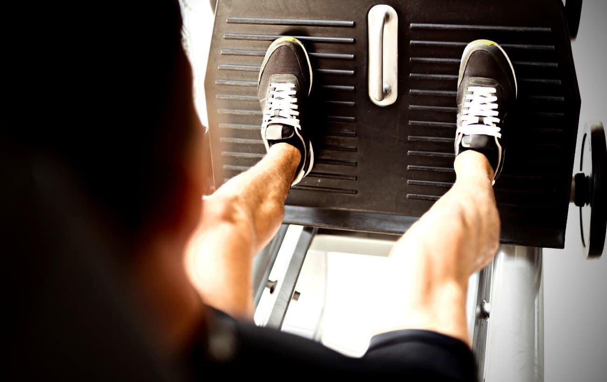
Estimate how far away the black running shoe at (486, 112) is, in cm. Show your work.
Edges: (505, 53), (494, 183)
Actual span across the view ≈ 30.3 cm
Span in pixels = √((505 - 494)² + (183 - 53)²) = 130 px
Focal length ≈ 470 px
Depth = focal length × actual span / span in pixels = 470 × 30.3 / 130 = 109.5 cm
